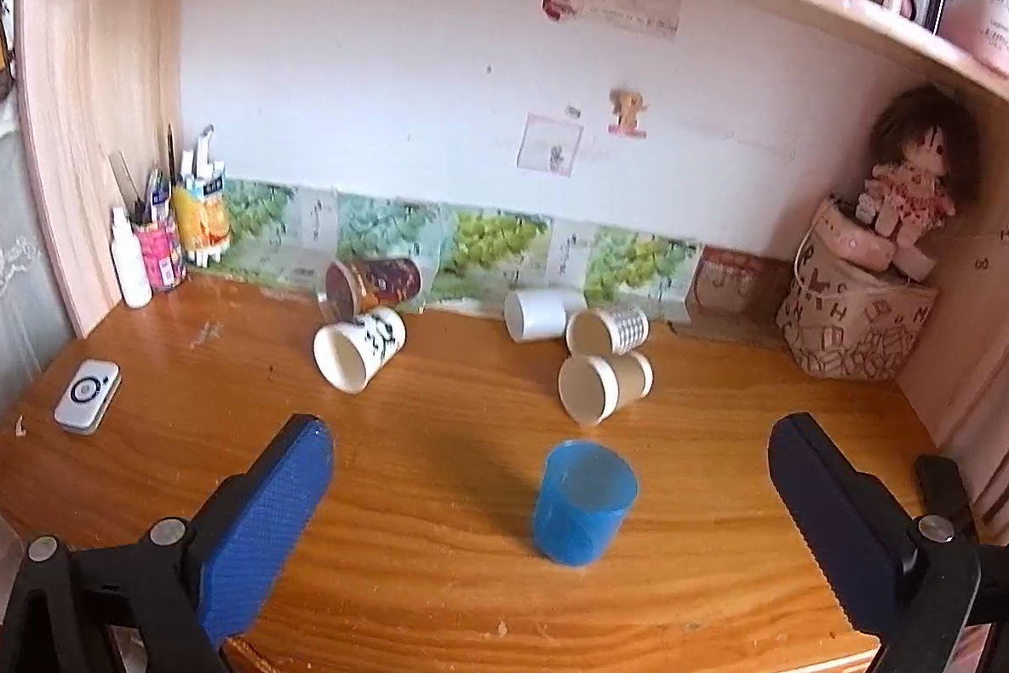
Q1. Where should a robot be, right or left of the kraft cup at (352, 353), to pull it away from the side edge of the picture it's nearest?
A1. right

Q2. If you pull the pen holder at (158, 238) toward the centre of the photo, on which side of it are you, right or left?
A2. right

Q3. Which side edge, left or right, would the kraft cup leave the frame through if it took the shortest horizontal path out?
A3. left

